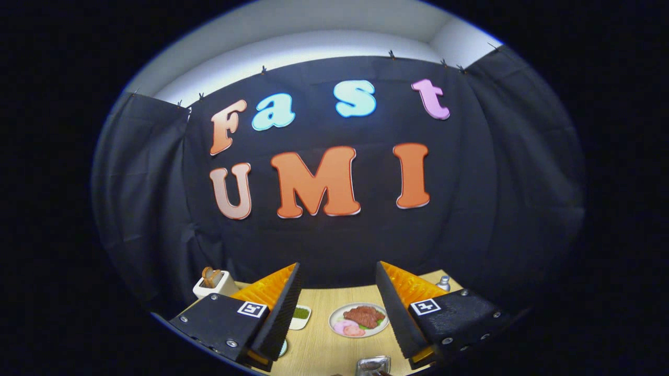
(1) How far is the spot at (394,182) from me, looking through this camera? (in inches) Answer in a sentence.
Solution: The range from the camera to the spot at (394,182) is 26.2 inches.
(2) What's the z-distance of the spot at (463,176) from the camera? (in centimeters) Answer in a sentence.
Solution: The camera sees the spot at (463,176) at a depth of 62.3 centimeters.
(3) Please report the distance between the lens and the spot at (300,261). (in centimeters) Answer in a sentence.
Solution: Looking through the camera, the spot at (300,261) is about 76.6 centimeters away.
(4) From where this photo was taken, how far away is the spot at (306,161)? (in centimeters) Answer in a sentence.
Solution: Measured from the camera, the spot at (306,161) is 68.4 centimeters away.
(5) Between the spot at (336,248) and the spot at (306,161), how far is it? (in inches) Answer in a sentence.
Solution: Taking depth into account, the spot at (306,161) and the spot at (336,248) are 18.0 inches apart.
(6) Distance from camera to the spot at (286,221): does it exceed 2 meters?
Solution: no
